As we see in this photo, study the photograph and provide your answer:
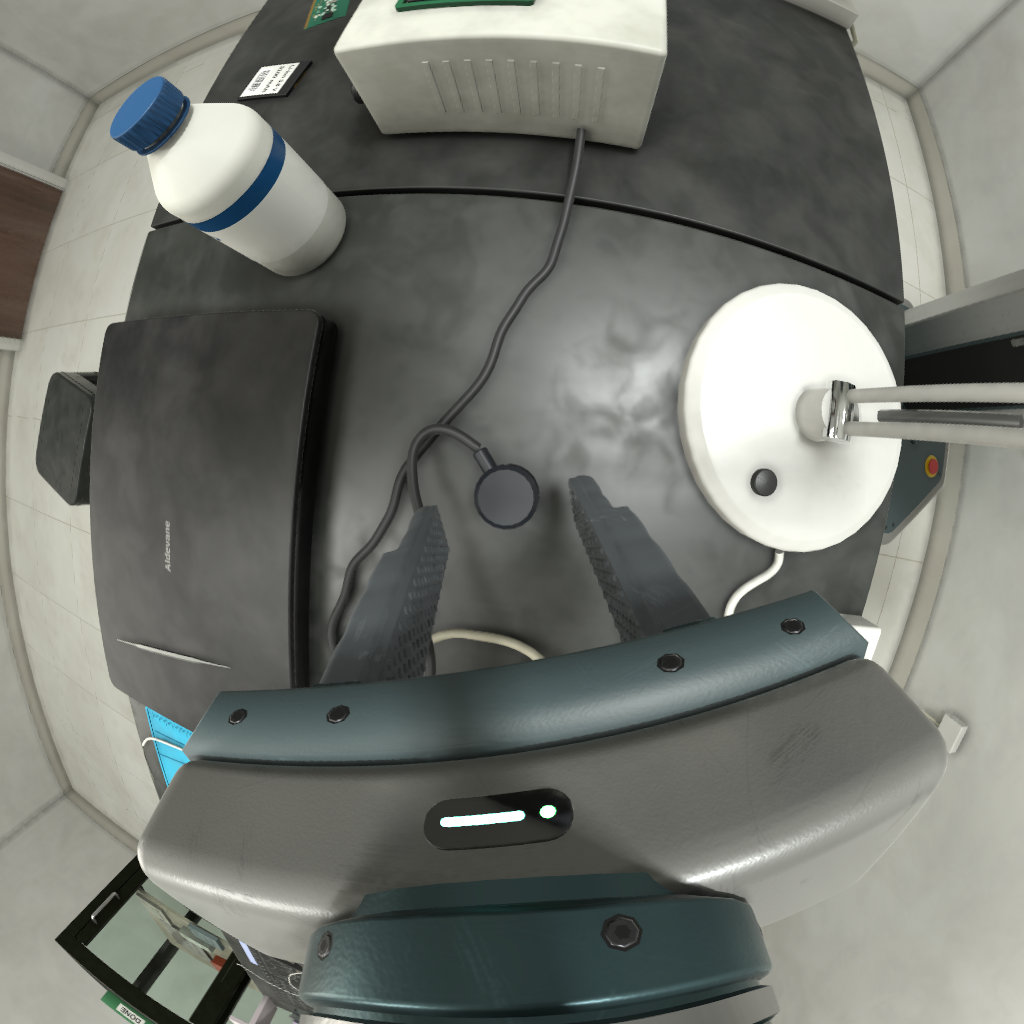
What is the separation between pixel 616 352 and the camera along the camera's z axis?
249mm

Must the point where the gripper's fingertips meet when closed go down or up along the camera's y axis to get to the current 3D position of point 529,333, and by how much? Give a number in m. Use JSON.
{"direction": "up", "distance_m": 0.106}

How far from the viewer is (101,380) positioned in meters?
0.252

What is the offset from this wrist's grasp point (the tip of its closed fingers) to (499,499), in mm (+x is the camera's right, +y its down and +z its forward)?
(-5, -8, 37)

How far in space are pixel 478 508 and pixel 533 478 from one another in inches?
1.37

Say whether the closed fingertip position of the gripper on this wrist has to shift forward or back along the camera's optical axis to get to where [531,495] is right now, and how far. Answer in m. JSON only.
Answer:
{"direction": "forward", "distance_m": 0.035}

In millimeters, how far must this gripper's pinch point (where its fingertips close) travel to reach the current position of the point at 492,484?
40

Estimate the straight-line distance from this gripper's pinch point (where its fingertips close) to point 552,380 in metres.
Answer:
0.094

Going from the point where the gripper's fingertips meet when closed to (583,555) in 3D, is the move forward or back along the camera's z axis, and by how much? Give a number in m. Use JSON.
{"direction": "forward", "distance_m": 0.058}

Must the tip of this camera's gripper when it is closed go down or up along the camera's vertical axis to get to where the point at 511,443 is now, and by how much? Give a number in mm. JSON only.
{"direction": "up", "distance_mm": 41}

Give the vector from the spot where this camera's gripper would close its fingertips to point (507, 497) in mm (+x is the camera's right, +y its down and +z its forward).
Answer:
(0, -9, 36)

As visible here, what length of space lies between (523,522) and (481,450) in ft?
0.150

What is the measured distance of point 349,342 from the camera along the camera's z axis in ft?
0.856

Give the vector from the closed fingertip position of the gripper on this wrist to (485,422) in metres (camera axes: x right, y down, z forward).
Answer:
(-0.013, -0.054, 0.053)

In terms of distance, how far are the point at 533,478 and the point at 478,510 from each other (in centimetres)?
3.5

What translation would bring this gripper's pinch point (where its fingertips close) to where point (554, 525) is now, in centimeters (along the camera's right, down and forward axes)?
(2.7, 0.7, 5.7)

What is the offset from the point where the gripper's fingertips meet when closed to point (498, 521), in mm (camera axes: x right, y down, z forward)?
(-5, 4, 38)

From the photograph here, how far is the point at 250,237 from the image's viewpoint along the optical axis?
0.188 metres

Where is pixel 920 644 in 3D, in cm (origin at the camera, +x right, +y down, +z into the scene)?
(118.2, 38.3, 88.6)

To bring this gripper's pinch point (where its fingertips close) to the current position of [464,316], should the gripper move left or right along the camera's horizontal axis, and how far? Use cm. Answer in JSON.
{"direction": "left", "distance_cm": 2.6}
